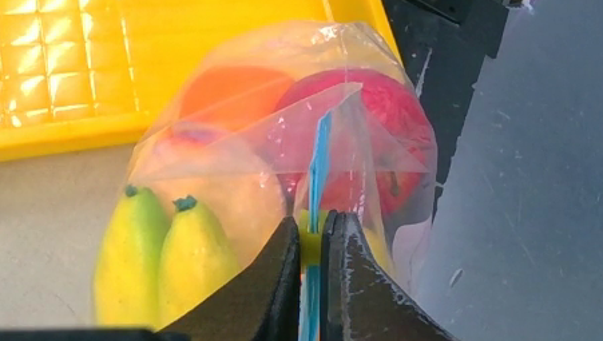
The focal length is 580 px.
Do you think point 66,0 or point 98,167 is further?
point 66,0

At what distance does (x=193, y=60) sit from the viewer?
1.447 ft

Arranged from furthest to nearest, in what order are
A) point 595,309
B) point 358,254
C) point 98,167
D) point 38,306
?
point 595,309 > point 98,167 > point 38,306 > point 358,254

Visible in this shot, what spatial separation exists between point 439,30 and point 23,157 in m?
0.348

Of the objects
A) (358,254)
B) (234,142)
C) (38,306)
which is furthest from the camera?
(38,306)

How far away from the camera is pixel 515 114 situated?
19.72 inches

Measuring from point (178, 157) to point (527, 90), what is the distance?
15.07 inches

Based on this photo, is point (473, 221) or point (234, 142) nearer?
point (234, 142)

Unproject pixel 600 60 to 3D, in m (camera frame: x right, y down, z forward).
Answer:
(0.304, -0.111, 0.550)

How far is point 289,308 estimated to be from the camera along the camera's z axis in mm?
87

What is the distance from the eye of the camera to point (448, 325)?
42.7 centimetres

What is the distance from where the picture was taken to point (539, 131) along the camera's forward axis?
0.503 m

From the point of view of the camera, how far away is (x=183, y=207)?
0.729 feet

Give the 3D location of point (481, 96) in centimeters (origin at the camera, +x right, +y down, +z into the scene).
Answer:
(16.2, -6.6, 49.8)

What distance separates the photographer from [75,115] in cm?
40.8

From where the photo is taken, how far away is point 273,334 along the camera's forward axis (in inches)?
2.99

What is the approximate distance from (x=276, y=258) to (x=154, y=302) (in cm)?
12.4

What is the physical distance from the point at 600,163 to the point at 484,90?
0.132m

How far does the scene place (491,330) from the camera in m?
0.434

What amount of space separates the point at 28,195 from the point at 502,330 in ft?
1.142

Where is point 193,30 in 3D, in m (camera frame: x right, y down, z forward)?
(-0.084, -0.110, 0.450)

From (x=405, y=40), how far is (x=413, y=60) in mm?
21

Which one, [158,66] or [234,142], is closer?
[234,142]
